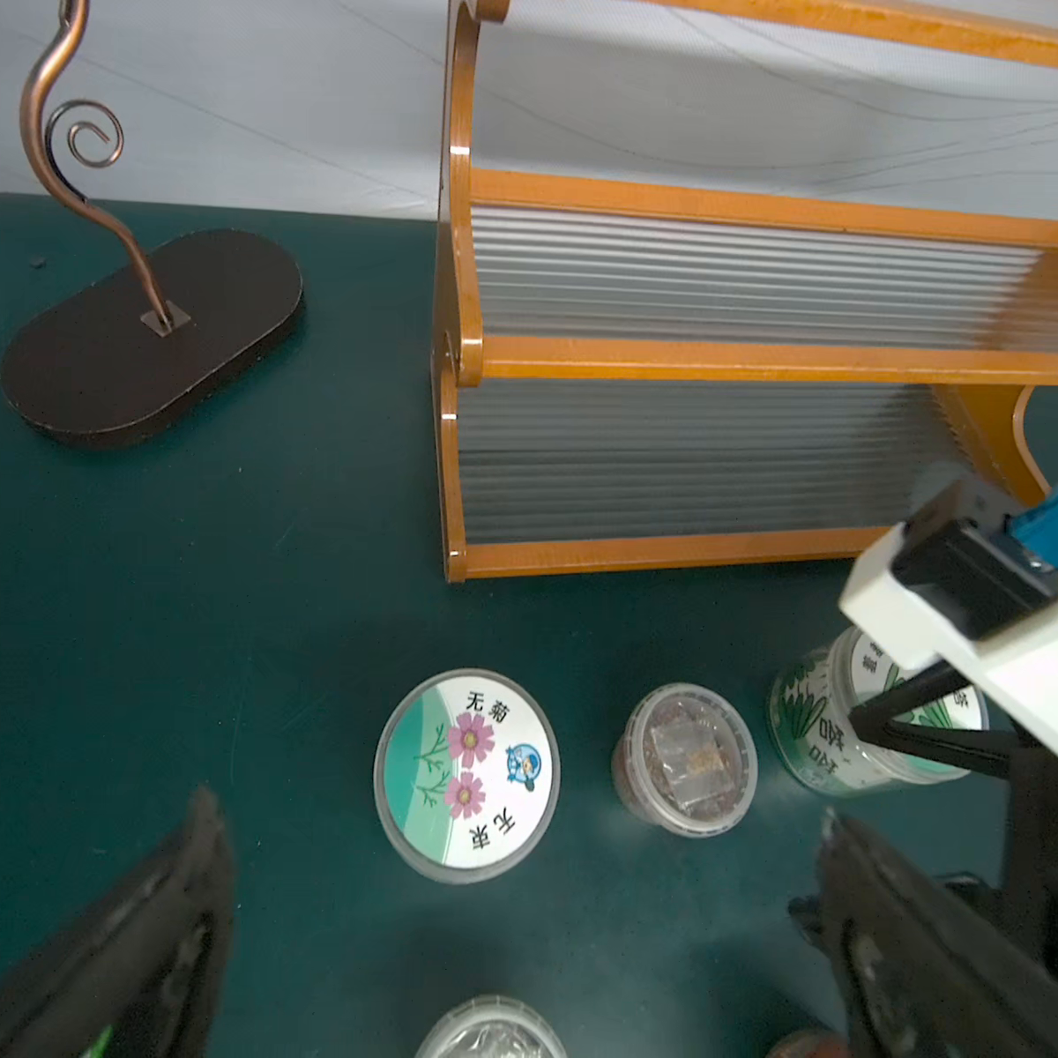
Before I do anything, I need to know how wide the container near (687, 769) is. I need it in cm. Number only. 7.3
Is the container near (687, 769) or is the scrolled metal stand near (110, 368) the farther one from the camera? scrolled metal stand
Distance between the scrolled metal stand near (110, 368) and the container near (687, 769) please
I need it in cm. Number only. 44.0
